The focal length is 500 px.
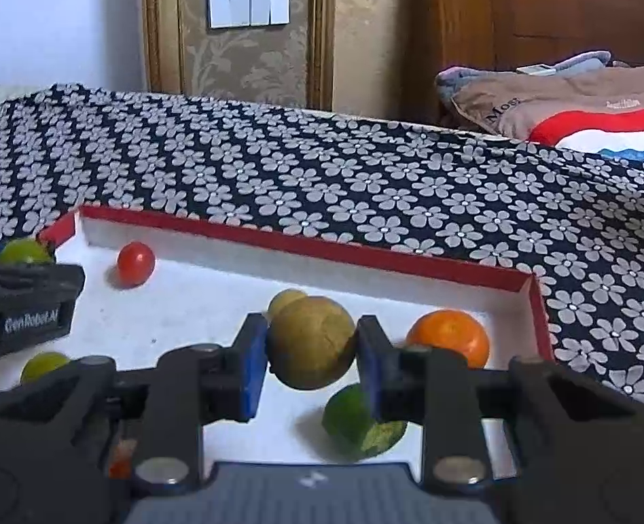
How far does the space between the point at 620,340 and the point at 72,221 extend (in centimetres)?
38.7

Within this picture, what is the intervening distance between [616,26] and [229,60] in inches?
51.52

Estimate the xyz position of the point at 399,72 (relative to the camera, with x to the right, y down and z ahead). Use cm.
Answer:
(20.0, -48.1, 122.1)

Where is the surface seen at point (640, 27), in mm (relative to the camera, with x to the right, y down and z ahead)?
(1181, -813, 1433)

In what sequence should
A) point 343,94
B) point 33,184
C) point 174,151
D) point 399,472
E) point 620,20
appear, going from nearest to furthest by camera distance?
point 399,472 → point 33,184 → point 174,151 → point 343,94 → point 620,20

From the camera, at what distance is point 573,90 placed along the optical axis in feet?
3.649

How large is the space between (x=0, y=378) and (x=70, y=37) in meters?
0.897

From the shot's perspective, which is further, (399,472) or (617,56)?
(617,56)

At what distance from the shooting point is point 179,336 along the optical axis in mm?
290

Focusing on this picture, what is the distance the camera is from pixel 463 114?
1018 millimetres

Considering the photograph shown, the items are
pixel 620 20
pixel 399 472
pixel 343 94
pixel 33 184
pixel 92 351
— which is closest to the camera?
pixel 399 472

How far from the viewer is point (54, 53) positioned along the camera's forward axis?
2.891 feet

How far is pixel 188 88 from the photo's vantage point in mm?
980

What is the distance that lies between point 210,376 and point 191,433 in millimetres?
27

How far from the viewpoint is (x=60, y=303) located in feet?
0.530

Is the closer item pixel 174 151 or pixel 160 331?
pixel 160 331

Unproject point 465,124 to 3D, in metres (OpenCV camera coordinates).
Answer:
(0.314, -0.292, 1.041)

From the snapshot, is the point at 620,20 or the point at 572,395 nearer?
the point at 572,395

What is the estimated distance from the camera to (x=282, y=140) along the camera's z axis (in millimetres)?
544

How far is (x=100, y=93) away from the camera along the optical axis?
2.213ft

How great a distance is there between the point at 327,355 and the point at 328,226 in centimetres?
27.4

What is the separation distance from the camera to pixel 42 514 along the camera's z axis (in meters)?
0.047

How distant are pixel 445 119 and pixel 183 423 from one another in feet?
3.800
